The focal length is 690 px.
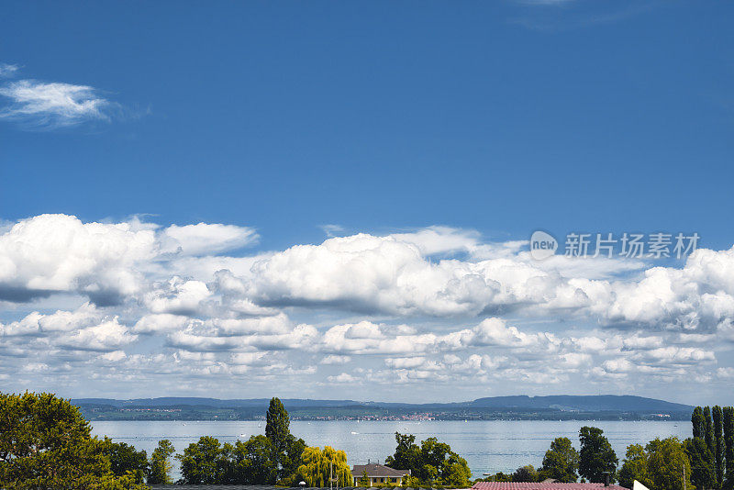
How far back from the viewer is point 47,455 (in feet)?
144

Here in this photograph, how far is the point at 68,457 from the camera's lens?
146 feet

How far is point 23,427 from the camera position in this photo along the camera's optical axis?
147 feet

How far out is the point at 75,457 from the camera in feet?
147

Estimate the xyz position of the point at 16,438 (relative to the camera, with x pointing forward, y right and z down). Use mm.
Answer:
(44469, -22577, 12425)

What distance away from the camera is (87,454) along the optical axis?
45.4 meters

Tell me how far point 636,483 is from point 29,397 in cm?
5193

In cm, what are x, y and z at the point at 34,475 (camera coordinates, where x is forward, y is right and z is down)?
(4397, -2116, 1468)

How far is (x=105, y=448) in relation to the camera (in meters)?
48.0

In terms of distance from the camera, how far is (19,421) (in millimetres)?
45375

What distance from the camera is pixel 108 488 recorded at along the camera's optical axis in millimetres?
45656

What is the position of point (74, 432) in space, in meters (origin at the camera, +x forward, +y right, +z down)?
(46.19, -19.53, 12.54)

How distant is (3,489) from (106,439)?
950 centimetres

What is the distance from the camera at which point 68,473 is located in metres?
44.4

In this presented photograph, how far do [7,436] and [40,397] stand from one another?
3.11 metres
